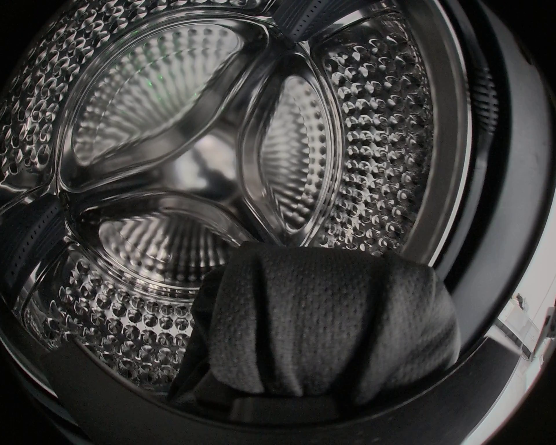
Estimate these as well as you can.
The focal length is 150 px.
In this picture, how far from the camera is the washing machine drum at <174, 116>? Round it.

~5 inches

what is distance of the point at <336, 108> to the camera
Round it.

~9 inches

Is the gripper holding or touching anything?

No gripper fingers can be clearly made out, so I can't tell whether it is holding or touching anything.

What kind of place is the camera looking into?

The inside of a washing machine

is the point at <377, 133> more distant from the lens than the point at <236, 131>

yes

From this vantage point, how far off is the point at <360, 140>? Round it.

~9 inches

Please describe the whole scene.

The view looks into a shiny metal drum with a dimpled wall and a three-armed shape at the back. A bundle of dark, textured fabric sits near the front opening. The edges of the picture are mostly dark, with a pale strip at the lower right.

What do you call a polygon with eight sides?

An octagon

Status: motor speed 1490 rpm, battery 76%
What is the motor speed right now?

The motor speed is 1490 rpm.

